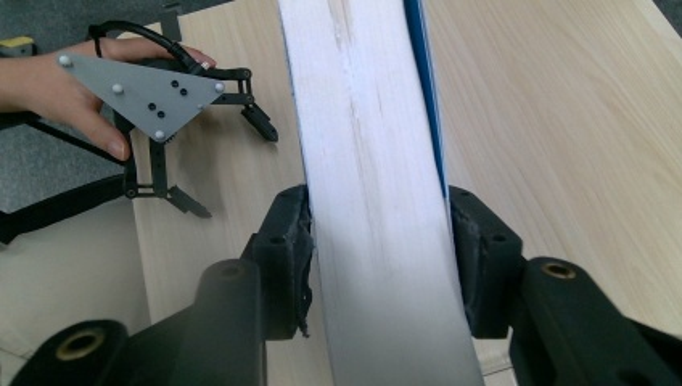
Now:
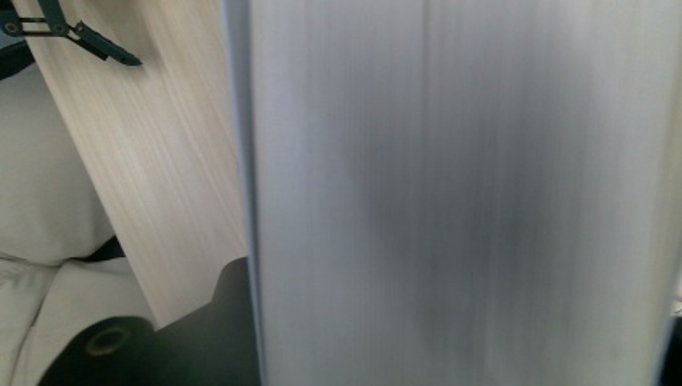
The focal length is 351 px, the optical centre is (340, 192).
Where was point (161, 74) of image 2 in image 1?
[223, 223]
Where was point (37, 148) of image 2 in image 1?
[106, 269]
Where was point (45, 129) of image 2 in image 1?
[117, 253]
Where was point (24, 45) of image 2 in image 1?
[117, 181]
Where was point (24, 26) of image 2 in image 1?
[139, 190]
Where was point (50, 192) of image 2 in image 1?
[105, 308]
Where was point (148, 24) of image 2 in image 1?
[221, 186]
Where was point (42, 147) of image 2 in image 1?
[110, 268]
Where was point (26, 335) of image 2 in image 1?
out of view
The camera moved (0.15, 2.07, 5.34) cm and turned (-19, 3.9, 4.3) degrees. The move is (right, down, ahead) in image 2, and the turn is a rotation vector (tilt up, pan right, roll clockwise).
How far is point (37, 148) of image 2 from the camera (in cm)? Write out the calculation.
In image 1: (106, 269)
Lens distortion: small
Without the rotation = (106, 269) rotated by (19, -3.9, -4.3) degrees = (79, 171)
Parallax in x = 79 − 37 = 42 px
Pixels from centre = 79 − 340 = -261 px
Depth = (focal length × move right − pixels from centre × move ahead) ÷ parallax = (351 × 0.15 − (-261) × 5.34) ÷ 42 = (52.65 − (-1393.74)) ÷ 42 = 1446.39 ÷ 42 = 34.4 cm
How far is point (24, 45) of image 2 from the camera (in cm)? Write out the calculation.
In image 1: (117, 181)
Lens distortion: small
Without the rotation = (117, 181) rotated by (19, -3.9, -4.3) degrees = (61, 76)
Parallax in x = 61 − 24 = 37 px
Pixels from centre = 61 − 340 = -279 px
Depth = (focal length × move right − pixels from centre × move ahead) ÷ parallax = (351 × 0.15 − (-279) × 5.34) ÷ 37 = (52.65 − (-1489.86)) ÷ 37 = 1542.51 ÷ 37 = 41.7 cm
